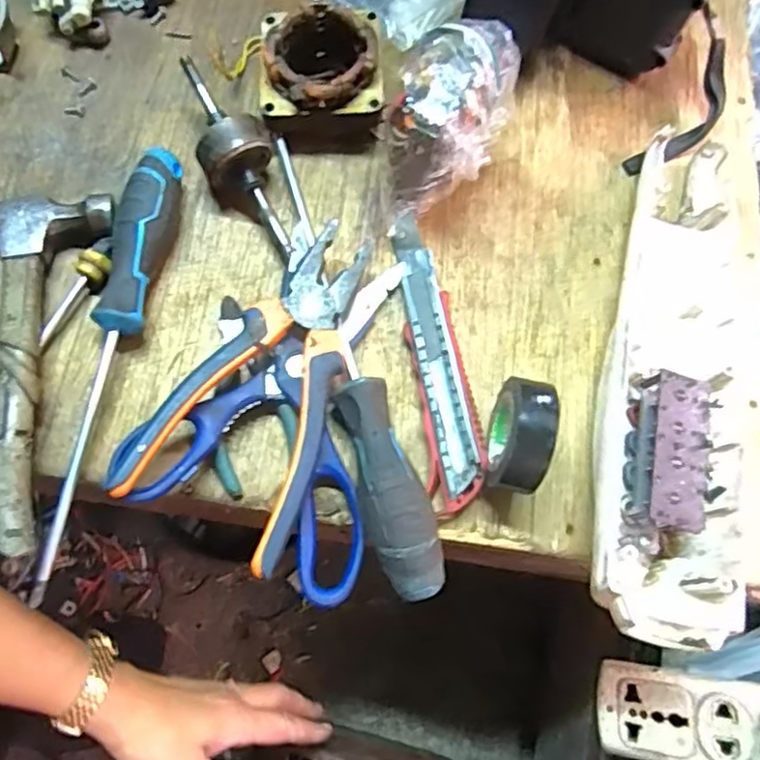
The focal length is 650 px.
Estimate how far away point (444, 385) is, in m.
0.352
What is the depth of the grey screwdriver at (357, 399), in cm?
35.8
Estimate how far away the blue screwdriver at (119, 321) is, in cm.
36.0
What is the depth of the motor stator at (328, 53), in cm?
41.0
